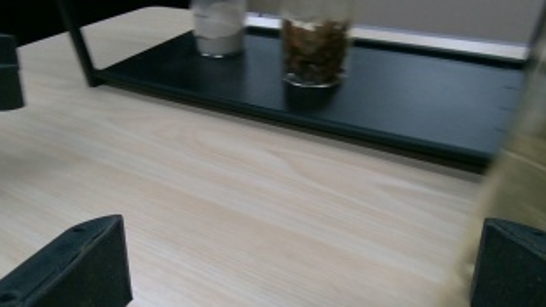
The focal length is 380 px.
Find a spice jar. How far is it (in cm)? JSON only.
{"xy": [316, 14], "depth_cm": 31.0}
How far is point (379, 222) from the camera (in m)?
0.22
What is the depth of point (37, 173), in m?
0.27
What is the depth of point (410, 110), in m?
0.31
